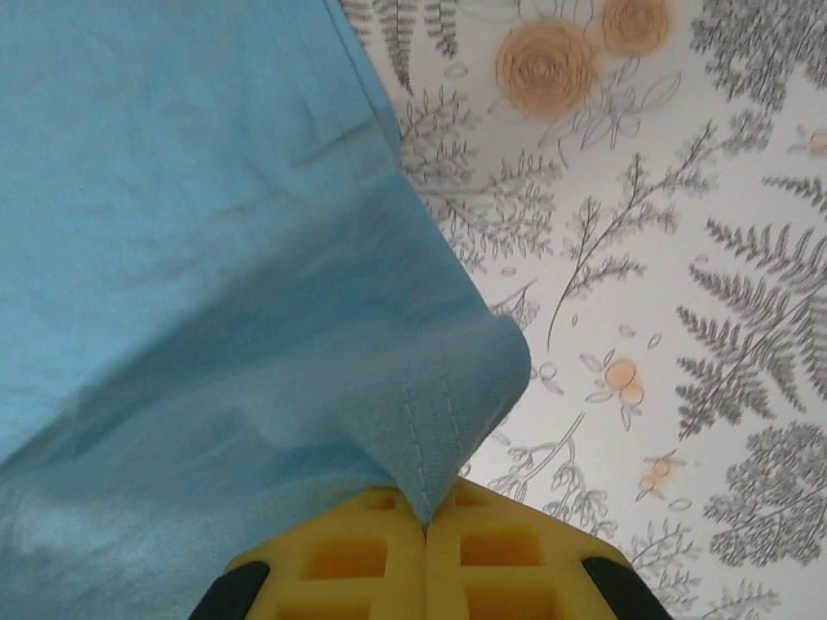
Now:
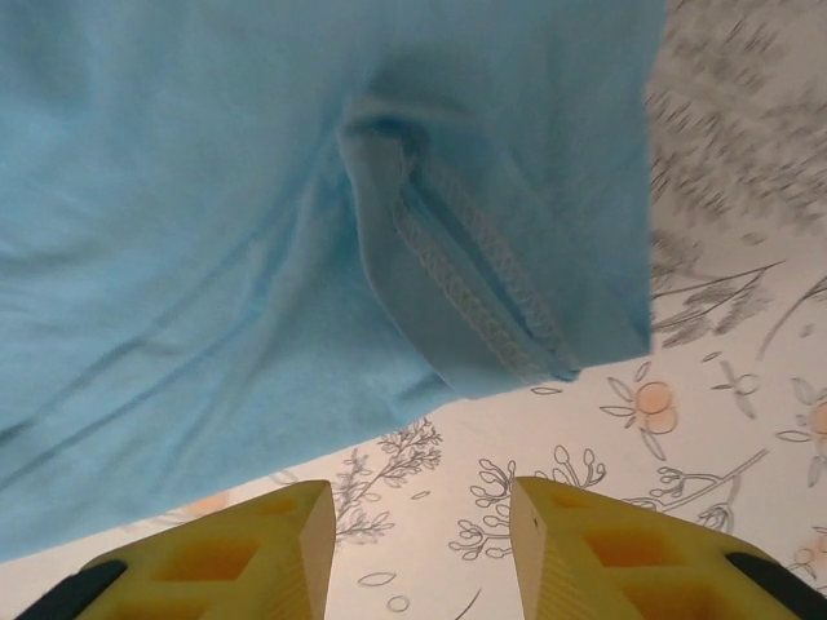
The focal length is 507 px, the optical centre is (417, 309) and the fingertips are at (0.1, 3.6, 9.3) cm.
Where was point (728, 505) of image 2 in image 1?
[572, 462]
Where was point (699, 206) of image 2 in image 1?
[462, 262]
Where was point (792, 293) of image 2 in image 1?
[552, 299]
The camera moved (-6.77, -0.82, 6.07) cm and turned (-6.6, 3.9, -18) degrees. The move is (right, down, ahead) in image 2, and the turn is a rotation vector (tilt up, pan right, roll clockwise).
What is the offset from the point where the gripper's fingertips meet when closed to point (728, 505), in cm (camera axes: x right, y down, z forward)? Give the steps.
Same point in image 1: (572, 462)
Lens distortion: small
Corrected for the turn = (572, 462) rotated by (6.6, -3.9, 18) degrees = (488, 432)
Parallax in x = 488 - 728 = -240 px
Pixels from centre = 488 - 417 = 71 px
Depth = (focal length * move right - pixels from centre * move ahead) / parallax = (507 * (-6.77) - 71 * 6.07) / (-240) = (-3432.39 - 430.97) / (-240) = -3863.36 / (-240) = 16.1 cm
Right of the camera = (x - centre x) * depth / focal length = (728 - 417) * 16.1 / 507 = 9.9 cm
Down from the camera = (y - centre y) * depth / focal length = (505 - 309) * 16.1 / 507 = 6.2 cm
From the fingertips = (right, down, depth) - fingertips = (9.9, 6.2, 16.1) - (0.1, 3.6, 9.3) = (9.8, 2.6, 6.8) cm
Between the fingers? no
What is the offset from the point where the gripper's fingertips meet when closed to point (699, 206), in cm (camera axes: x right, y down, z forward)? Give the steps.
Same point in image 1: (462, 262)
Lens distortion: small
Corrected for the turn = (462, 262) rotated by (6.6, -3.9, 18) degrees = (450, 215)
Parallax in x = 450 - 699 = -249 px
Pixels from centre = 450 - 417 = 33 px
Depth = (focal length * move right - pixels from centre * move ahead) / parallax = (507 * (-6.77) - 33 * 6.07) / (-249) = (-3432.39 - 200.31) / (-249) = -3632.7 / (-249) = 14.6 cm
Right of the camera = (x - centre x) * depth / focal length = (699 - 417) * 14.6 / 507 = 8.1 cm
Down from the camera = (y - centre y) * depth / focal length = (206 - 309) * 14.6 / 507 = -3.0 cm
From the fingertips = (right, down, depth) - fingertips = (8.1, -3.0, 14.6) - (0.1, 3.6, 9.3) = (8.0, -6.6, 5.3) cm
Between the fingers? no
